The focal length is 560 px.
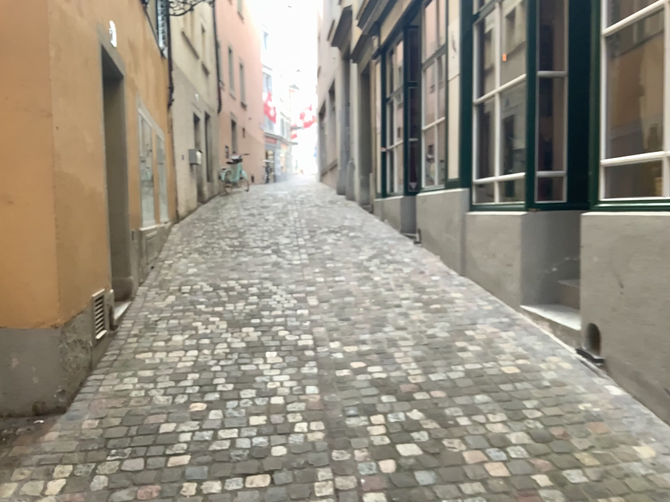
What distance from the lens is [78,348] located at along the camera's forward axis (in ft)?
10.0

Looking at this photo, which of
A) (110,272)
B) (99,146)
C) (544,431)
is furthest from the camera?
(110,272)

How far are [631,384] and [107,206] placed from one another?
11.1ft

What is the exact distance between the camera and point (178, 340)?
395cm

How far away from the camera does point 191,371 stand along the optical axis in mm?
3396

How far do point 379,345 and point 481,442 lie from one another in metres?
1.27

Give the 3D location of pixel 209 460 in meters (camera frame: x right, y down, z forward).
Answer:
(-0.53, 0.92, 2.47)

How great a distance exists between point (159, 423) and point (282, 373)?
80 cm

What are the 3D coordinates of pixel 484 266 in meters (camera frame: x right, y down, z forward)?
(1.36, 0.14, 4.97)

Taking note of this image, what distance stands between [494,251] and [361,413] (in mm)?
2375

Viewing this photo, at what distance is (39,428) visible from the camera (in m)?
2.76

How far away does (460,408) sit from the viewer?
2861 mm

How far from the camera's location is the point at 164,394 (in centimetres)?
309

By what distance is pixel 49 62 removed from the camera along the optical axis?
2857 millimetres

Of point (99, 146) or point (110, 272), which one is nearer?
point (99, 146)

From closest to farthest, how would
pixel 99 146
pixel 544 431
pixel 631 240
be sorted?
1. pixel 544 431
2. pixel 631 240
3. pixel 99 146

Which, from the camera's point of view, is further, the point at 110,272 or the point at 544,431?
the point at 110,272

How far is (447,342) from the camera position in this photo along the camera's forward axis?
3740 millimetres

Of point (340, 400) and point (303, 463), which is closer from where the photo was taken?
point (303, 463)

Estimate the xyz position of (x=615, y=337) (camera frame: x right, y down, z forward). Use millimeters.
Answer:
(1554, 469, 3068)

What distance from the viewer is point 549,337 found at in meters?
3.77

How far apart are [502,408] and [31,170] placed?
264 cm

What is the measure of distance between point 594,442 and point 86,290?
274cm
